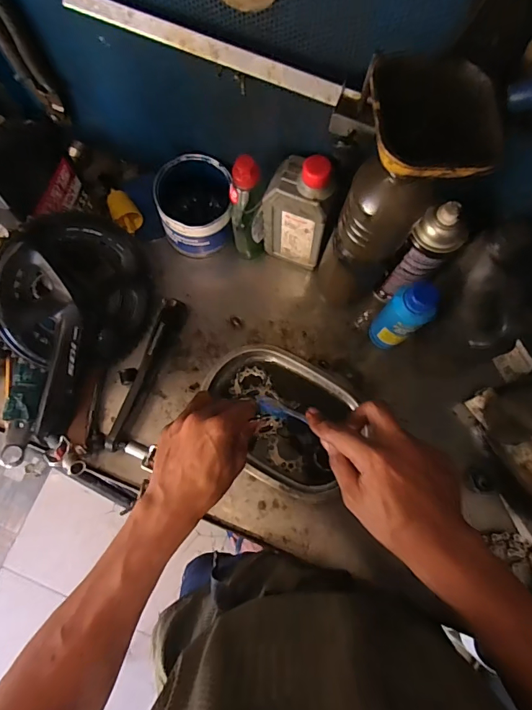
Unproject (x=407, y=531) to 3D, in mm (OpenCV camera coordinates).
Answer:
(111, 138, 331)

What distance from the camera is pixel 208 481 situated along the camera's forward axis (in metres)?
0.380

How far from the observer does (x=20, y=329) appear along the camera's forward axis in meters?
0.479

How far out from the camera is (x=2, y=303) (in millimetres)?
457

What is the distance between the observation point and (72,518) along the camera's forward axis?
1.388 m

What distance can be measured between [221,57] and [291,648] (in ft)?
1.677

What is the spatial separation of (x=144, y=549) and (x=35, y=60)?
561 mm

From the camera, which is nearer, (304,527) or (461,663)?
(461,663)

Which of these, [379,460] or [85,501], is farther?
[85,501]

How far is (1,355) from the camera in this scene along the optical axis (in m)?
0.537

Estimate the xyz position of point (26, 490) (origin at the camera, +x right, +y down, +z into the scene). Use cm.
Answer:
(-76.3, 43.1, 134.4)

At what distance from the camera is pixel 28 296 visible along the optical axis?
47.6 cm

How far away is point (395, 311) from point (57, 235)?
0.394 metres

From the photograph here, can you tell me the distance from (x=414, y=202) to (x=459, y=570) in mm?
314

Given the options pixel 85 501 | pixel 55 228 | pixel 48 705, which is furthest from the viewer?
pixel 85 501

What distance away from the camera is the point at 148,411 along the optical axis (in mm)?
559

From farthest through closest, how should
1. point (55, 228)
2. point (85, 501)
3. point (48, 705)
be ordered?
point (85, 501), point (55, 228), point (48, 705)

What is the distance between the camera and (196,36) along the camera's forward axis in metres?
0.382

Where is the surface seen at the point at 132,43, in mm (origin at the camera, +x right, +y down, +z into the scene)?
(-142, -331, 449)

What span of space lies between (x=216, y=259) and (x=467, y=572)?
0.507 metres

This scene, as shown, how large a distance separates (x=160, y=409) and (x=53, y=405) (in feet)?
0.424

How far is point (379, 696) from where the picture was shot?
0.258 m

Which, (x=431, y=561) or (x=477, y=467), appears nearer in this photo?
(x=431, y=561)
